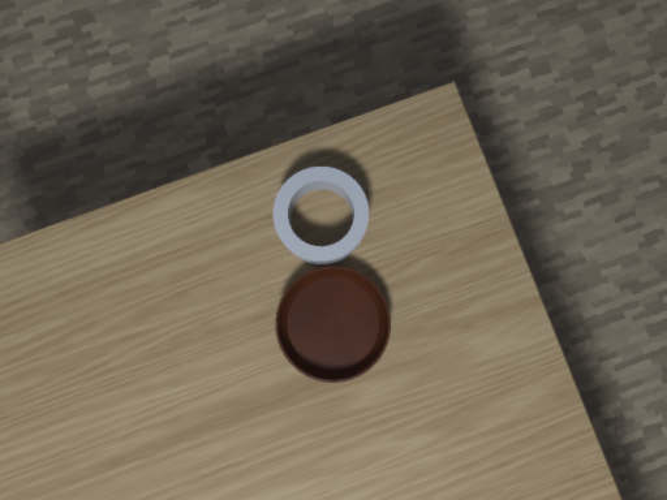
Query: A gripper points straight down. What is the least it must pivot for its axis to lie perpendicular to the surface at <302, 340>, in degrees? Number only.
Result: 0
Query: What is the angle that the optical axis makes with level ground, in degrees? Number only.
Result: 84
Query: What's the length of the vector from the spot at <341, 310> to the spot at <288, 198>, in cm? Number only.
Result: 14.8
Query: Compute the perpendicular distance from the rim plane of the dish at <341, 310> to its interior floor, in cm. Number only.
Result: 2.3
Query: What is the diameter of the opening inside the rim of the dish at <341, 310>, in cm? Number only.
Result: 12.8
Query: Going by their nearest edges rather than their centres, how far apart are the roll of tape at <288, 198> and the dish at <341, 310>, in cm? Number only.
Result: 0.5
